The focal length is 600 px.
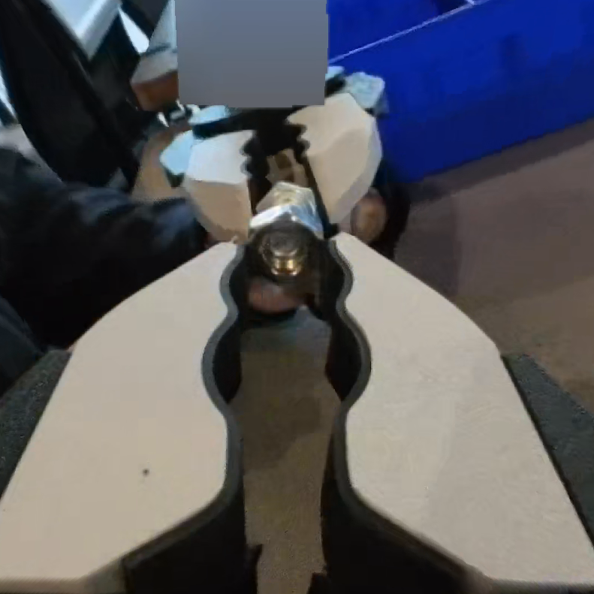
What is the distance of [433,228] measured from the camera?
1.214 ft

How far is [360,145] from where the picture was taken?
0.192 m

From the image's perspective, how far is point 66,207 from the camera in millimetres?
392

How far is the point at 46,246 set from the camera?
381 millimetres

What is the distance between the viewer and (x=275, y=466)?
28.0 cm

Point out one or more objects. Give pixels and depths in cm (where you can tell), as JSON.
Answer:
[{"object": "bolt", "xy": [293, 206]}, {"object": "nut", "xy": [281, 252], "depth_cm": 14.0}]
